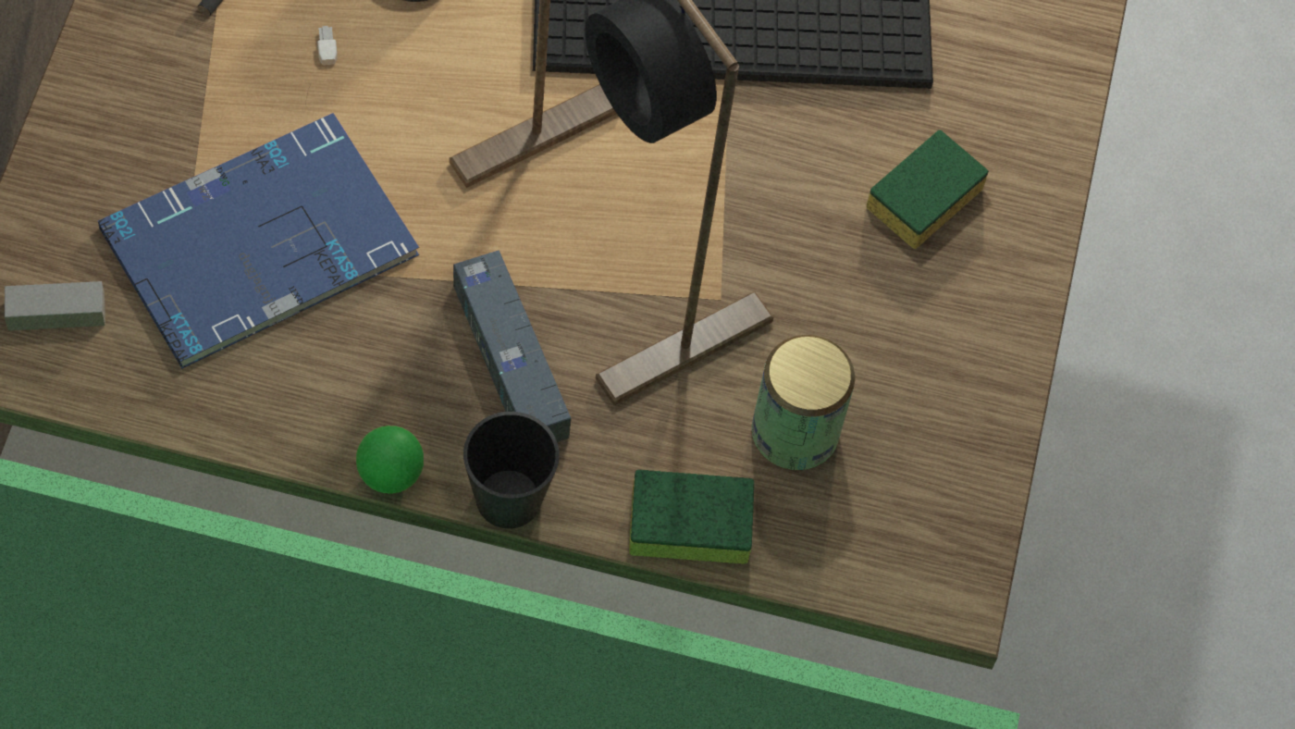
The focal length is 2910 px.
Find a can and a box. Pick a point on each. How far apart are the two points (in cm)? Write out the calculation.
Can: at (802, 401), depth ~ 233.3 cm
Box: at (509, 341), depth ~ 242.0 cm
Difference across the image ~ 24.4 cm
Depth difference = 242.0 - 233.3 = 8.7 cm
Straight-line distance = sqrt(difference across the image**2 + depth difference**2) = sqrt(24.4**2 + 8.7**2) = 25.9 cm
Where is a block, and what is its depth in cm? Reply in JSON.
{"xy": [55, 305], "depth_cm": 242.3}
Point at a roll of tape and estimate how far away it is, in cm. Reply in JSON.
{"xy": [650, 66], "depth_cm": 210.0}
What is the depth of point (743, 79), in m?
2.597
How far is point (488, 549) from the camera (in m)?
3.096
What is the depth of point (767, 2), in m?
2.621
